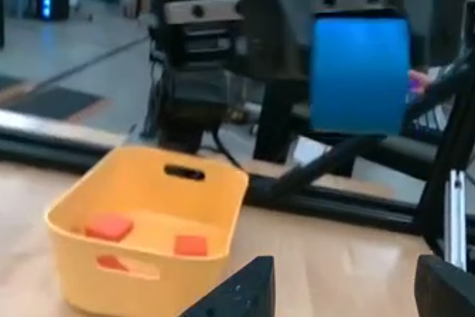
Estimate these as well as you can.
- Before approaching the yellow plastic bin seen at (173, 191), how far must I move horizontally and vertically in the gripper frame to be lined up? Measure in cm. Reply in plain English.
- To line the gripper up with the yellow plastic bin seen at (173, 191) in its own frame, it should move 15.4 cm left and 10.7 cm down.
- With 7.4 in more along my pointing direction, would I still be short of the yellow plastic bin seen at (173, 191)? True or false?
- true
